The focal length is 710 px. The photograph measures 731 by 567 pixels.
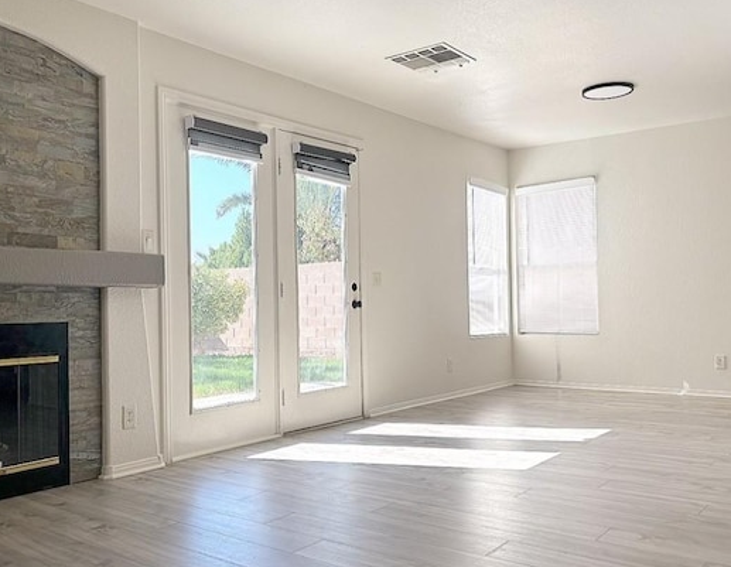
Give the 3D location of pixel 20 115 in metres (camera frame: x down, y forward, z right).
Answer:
(-0.83, 3.47, -1.70)

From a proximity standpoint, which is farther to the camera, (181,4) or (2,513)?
(181,4)

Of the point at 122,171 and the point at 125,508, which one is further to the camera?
the point at 122,171

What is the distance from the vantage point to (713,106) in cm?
611

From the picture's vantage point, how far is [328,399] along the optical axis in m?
5.22

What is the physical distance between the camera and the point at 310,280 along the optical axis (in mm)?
5129

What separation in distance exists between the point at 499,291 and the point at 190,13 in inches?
183

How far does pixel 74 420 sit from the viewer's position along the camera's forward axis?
3621mm

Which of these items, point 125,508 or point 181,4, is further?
point 181,4

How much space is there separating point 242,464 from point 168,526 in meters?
1.13

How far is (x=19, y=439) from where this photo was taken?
3400 millimetres

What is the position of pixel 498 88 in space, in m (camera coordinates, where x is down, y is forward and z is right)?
(-1.48, 5.43, 1.01)

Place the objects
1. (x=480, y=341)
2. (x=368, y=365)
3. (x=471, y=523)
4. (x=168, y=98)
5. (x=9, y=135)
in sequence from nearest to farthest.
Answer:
(x=471, y=523) < (x=9, y=135) < (x=168, y=98) < (x=368, y=365) < (x=480, y=341)

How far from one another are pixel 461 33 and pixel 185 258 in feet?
6.95

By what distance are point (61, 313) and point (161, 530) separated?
1.36 meters

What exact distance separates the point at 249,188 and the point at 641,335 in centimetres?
425

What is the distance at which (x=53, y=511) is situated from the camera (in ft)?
10.2

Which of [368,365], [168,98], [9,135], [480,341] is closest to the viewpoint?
[9,135]

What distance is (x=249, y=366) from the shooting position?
461 centimetres

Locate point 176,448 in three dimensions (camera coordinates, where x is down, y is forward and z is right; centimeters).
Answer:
(96, 411, -110)

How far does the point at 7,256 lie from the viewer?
10.2ft

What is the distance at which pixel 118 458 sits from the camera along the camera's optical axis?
3757 millimetres

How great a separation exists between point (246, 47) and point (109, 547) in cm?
304
